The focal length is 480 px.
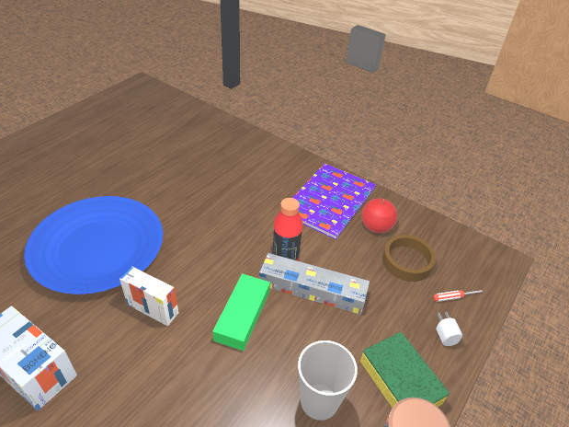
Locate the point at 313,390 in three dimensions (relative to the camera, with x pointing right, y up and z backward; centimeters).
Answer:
(3.6, -21.9, -59.8)

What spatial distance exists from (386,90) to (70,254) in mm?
2085

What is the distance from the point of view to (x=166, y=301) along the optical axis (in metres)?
0.731

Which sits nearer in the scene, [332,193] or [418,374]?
[418,374]

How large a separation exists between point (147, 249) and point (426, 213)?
0.552 meters

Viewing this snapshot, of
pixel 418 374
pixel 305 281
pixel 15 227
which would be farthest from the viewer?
pixel 15 227

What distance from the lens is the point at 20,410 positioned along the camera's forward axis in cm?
65.9

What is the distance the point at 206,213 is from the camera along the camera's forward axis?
95.3 centimetres

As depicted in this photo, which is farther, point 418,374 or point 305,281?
point 305,281

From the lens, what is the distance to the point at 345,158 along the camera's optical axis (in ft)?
6.996

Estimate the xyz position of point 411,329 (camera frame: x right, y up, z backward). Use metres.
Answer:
(0.206, -0.189, -0.786)

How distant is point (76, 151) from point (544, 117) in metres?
2.294

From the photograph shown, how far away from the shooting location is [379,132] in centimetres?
229.5

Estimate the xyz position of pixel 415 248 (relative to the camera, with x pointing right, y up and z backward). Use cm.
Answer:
(24.6, -6.5, -91.2)

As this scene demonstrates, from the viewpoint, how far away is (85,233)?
2.927ft

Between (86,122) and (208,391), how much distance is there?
74.8 cm

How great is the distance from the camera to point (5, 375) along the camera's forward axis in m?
0.651

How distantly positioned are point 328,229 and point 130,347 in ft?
1.340

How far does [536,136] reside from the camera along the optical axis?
92.09 inches

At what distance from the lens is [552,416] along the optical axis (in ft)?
4.412

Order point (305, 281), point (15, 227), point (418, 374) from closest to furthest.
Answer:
point (418, 374)
point (305, 281)
point (15, 227)

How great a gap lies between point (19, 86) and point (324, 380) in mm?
2374

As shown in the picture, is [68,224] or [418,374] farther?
[68,224]
